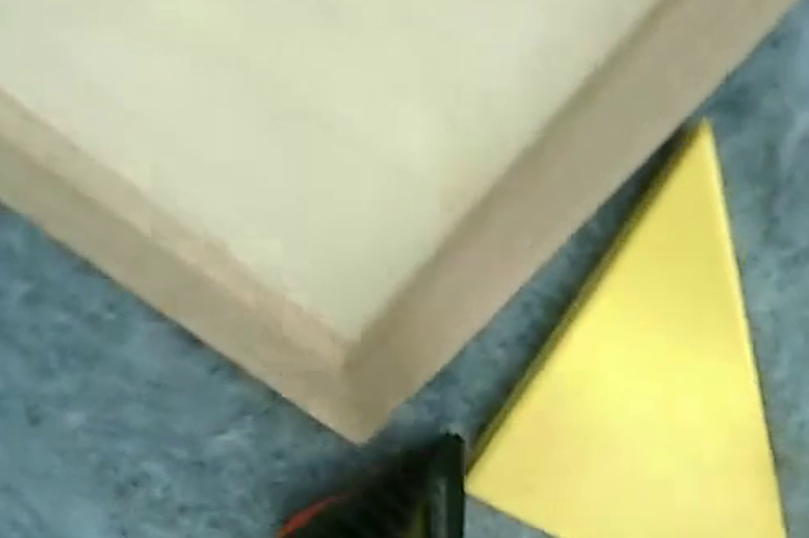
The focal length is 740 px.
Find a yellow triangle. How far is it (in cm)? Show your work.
Pixel: (629, 450)
Endpoints: (485, 438), (758, 388)
Size in pixels = sqrt((758 - 485)**2 + (438 - 388)**2) = 278 px
Physical size ~ 4.4 cm
Depth = focal length * physical size / size in pixels = 740 * 4.4 / 278 = 11.7 cm
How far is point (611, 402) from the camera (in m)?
0.114
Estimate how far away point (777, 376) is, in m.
0.114
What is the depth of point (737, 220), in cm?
10.2
